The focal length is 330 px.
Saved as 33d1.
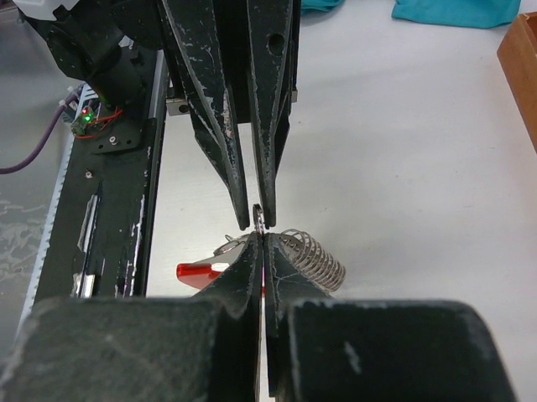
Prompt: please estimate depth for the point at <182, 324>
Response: About 0.032 meters

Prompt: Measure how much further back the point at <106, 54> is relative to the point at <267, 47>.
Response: About 0.224 meters

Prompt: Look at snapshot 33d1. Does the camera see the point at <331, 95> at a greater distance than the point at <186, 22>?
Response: Yes

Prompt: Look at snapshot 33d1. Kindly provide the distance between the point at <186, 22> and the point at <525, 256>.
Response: About 0.321 meters

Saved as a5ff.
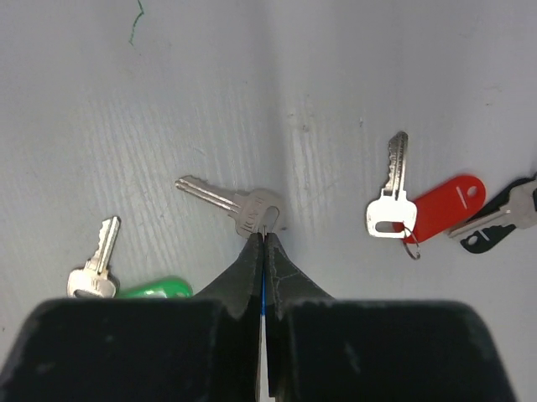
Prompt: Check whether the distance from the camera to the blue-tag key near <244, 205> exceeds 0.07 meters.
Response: Yes

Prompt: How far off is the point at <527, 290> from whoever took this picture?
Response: About 0.186 meters

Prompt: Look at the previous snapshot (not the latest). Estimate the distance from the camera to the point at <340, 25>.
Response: About 0.443 meters

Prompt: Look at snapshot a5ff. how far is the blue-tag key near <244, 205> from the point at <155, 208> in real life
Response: About 0.043 meters

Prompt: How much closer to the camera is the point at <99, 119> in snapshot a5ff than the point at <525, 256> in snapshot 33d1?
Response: 0.139 meters

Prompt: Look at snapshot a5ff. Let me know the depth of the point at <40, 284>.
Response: About 0.165 meters

